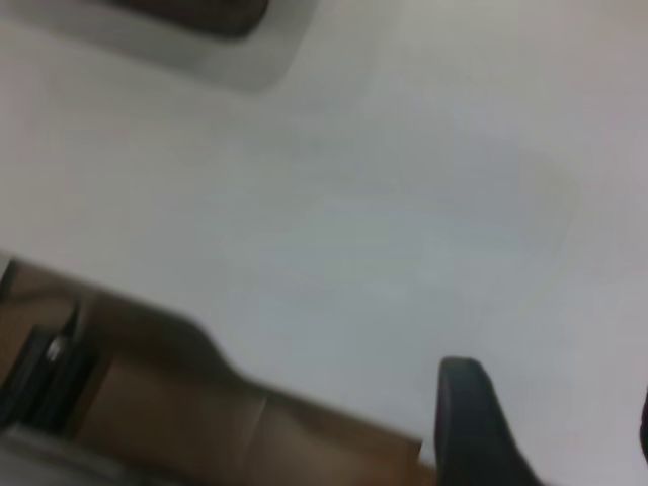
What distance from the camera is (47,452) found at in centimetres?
40.2

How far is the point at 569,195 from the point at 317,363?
21.7 cm

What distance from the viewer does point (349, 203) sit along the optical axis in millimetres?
447

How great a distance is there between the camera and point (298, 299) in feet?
1.408

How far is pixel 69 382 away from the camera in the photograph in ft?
1.352

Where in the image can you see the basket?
(201, 9)

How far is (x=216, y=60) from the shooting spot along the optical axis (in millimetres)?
478

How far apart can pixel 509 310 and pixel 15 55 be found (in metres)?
0.418

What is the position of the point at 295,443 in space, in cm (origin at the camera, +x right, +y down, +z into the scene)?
(-1.5, 12.7, 40.2)

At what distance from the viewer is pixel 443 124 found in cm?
46.1

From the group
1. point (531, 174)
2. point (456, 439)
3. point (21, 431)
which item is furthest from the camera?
point (531, 174)

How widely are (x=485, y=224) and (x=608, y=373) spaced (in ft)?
0.417

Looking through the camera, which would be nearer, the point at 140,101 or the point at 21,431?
the point at 21,431

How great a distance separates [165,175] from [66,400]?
0.169 metres

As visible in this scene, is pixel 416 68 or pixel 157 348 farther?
pixel 416 68

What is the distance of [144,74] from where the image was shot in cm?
47.7

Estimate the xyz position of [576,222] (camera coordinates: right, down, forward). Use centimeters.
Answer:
(18.3, -1.8, 44.1)

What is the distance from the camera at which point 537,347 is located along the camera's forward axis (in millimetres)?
418
